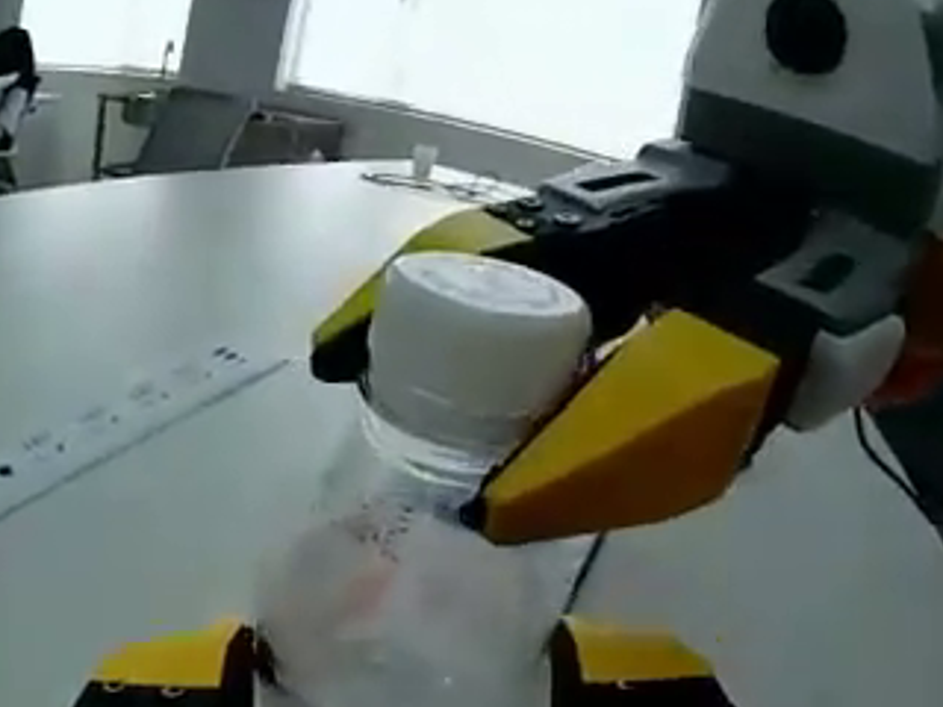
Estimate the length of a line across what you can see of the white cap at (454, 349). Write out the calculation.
Real size ≈ 3.0 cm
Edges: (371, 329), (572, 379)
Apparent size = √((572 - 371)² + (379 - 329)²) = 207 px
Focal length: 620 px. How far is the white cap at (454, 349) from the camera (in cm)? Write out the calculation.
Distance from the camera = focal length × real size / apparent size = 620 × 3.0 / 207 = 9.0 cm
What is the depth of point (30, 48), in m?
2.036
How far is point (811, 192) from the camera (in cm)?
13.1
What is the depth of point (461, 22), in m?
2.332
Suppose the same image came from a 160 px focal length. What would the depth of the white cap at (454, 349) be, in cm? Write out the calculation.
Distance from the camera = focal length × real size / apparent size = 160 × 3.0 / 207 = 2.3 cm
